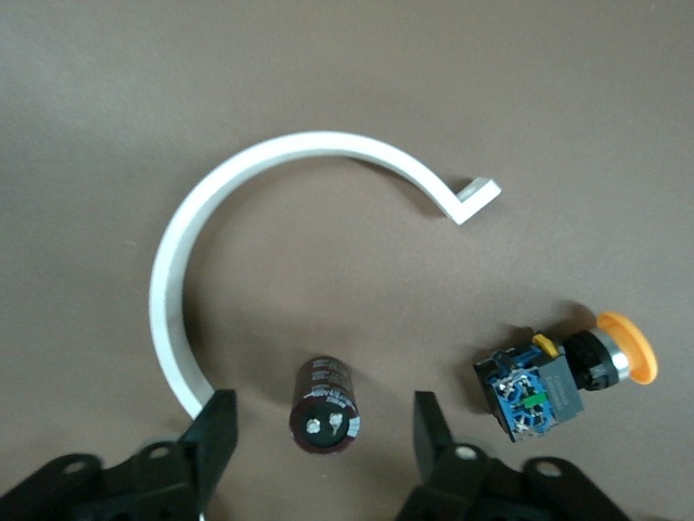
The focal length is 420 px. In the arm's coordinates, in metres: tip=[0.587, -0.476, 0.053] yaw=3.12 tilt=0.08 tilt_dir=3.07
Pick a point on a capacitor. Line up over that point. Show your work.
Capacitor: at (323, 404)
Going straight down, the gripper lands at: (323, 412)
Offset right in the image ≈ 0.001 m
Offset up in the image ≈ 0.003 m
Image right, in the arm's axes = (cos(yaw), sin(yaw)) = (cos(3.12), sin(3.12)) = (-1.000, 0.022)
Image up, in the arm's axes = (-sin(yaw), cos(yaw)) = (-0.022, -1.000)
Move = offset right · image right + offset up · image up = 0.001 · (-1.000, 0.022) + 0.003 · (-0.022, -1.000) = (-0.001, -0.003) m
Target = tip + move = (0.587, -0.476) + (-0.001, -0.003) = (0.586, -0.479) m
Length of the move = √((-0.001)² + (-0.003)²) = 0.003 m
Lined up before moving (within 0.02 m)? 0.003 < 0.02, so yes
